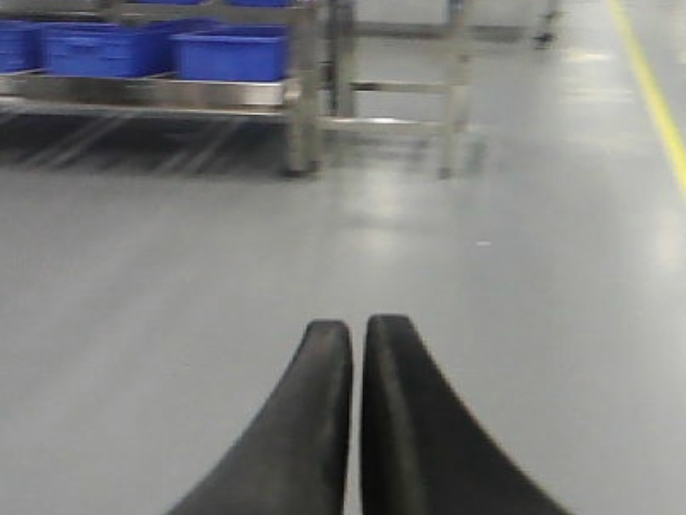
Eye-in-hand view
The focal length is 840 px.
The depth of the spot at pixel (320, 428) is 0.09 meters.
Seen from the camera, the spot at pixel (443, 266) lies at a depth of 2.29 meters.
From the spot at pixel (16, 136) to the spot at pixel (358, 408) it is 3.62 meters.
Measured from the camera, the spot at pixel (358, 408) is 0.11 meters away.
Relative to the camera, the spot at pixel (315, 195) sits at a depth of 2.77 meters.
